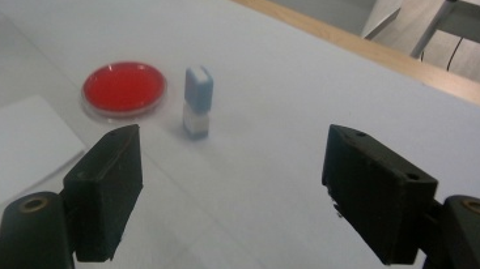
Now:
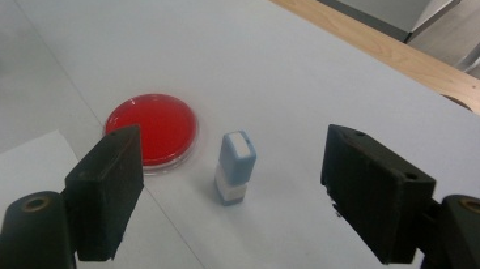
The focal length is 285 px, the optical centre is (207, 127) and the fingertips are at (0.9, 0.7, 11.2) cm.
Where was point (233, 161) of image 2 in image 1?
[195, 87]
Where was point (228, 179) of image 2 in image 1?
[193, 108]
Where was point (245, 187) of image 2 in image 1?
[208, 119]
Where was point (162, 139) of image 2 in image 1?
[134, 94]
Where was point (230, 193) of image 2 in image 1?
[196, 124]
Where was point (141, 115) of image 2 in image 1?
[116, 78]
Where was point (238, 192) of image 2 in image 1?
[203, 124]
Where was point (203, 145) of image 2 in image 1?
[172, 100]
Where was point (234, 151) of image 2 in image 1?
[195, 78]
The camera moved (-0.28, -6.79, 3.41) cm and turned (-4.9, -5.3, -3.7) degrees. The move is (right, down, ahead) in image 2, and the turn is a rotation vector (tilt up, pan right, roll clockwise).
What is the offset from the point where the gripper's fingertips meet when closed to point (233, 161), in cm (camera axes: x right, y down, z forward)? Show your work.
Match in image 1: (195, 87)
Lens distortion: small
Corrected for the turn = (195, 87) rotated by (4.9, 5.3, 3.7) degrees = (225, 62)
Parallax in y = 62 - 161 = -99 px
Pixels from centre = 62 - 127 = -65 px
Depth = (focal length · move down - pixels from centre · move ahead) / parallax = (285 · (-6.79) - (-65) · 3.41) / (-99) = (-1935.15 - (-221.65)) / (-99) = -1713.5 / (-99) = 17.3 cm
Right of the camera = (x - centre x) · depth / focal length = (233 - 207) · 17.3 / 285 = 1.6 cm
Down from the camera = (y - centre y) · depth / focal length = (161 - 127) · 17.3 / 285 = 2.1 cm
Offset = (right, down, depth) - fingertips = (1.6, 2.1, 17.3) - (0.9, 0.7, 11.2) = (0.7, 1.4, 6.1) cm
Would the fingertips close on that exact spot? no
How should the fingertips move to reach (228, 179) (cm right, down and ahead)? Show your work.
Match in image 1: (193, 108)
Lens distortion: small
Corrected for the turn = (193, 108) rotated by (4.9, 5.3, 3.7) degrees = (221, 83)
Parallax in y = 83 - 179 = -96 px
Pixels from centre = 83 - 127 = -44 px
Depth = (focal length · move down - pixels from centre · move ahead) / parallax = (285 · (-6.79) - (-44) · 3.41) / (-96) = (-1935.15 - (-150.04)) / (-96) = -1785.11 / (-96) = 18.6 cm
Right of the camera = (x - centre x) · depth / focal length = (228 - 207) · 18.6 / 285 = 1.4 cm
Down from the camera = (y - centre y) · depth / focal length = (179 - 127) · 18.6 / 285 = 3.4 cm
Offset = (right, down, depth) - fingertips = (1.4, 3.4, 18.6) - (0.9, 0.7, 11.2) = (0.5, 2.7, 7.4) cm
Would the fingertips close on that exact spot? no
